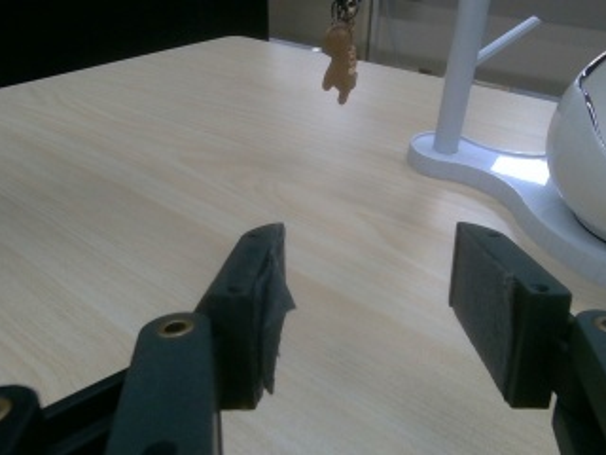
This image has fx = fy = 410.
1. depth from camera for the peg seen at [508, 38]
(Unit: m) Reply in plain English.
The peg seen at [508, 38] sits about 0.273 m away.
2. What distance is the surface at [76, 135] from the camera at? (Unit: m) Reply in plain English.
0.364 m from the camera.
3. Given the surface at [493, 78] and the surface at [131, 213], return the one closer to the camera. Reply in plain English.
The surface at [131, 213], I think.
4. Less than 0.18 m between the lens and the surface at [38, 182]? (yes/no)
No.
5. Checking: how far is the peg seen at [508, 38] from the surface at [38, 182]? (Unit: m) Reply in plain English.
approx 0.346 m
